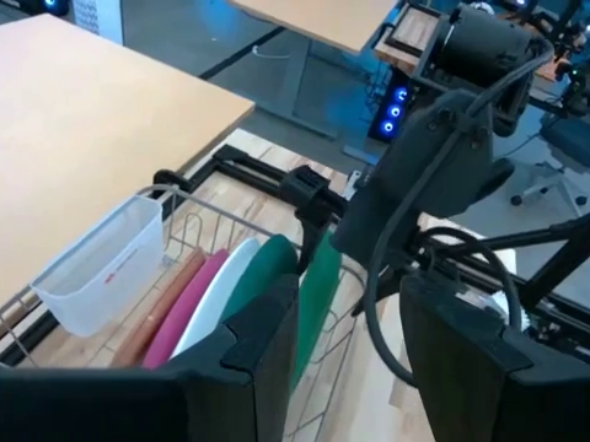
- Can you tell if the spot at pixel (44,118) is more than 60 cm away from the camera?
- Yep
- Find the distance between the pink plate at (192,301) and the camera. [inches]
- In this image, the depth of the pink plate at (192,301) is roughly 18.1 in.
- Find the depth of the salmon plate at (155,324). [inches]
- From where the picture was taken, the salmon plate at (155,324) is about 18.9 in away.
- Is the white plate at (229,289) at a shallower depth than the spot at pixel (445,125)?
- Nope
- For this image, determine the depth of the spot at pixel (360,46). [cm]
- In camera coordinates, the spot at pixel (360,46) has a depth of 191.2 cm.
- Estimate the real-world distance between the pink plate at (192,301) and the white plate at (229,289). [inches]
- The vector from the pink plate at (192,301) to the white plate at (229,289) has a length of 2.2 in.
